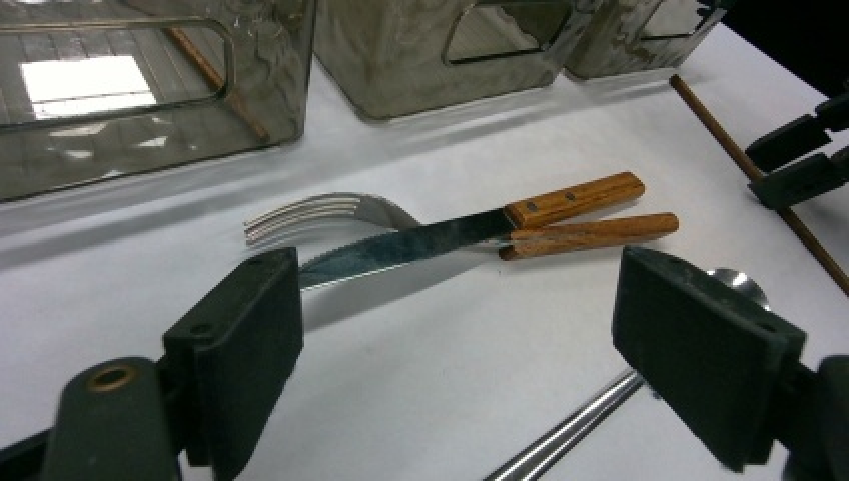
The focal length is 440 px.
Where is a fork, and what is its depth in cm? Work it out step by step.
Location: (363, 207)
Opposite edges: (246, 222), (399, 208)
Span in the image = √((399 − 246)² + (222 − 208)²) = 154 px
Real span ≈ 5.8 cm
Depth = focal length × real span / span in the image = 440 × 5.8 / 154 = 16.6 cm
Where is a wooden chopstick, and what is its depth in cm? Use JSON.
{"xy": [737, 155], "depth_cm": 30.6}
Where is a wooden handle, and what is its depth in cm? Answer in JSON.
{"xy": [547, 209], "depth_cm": 19.8}
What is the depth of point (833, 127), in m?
0.277
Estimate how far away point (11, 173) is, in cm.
13.6
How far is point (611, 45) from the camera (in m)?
0.288
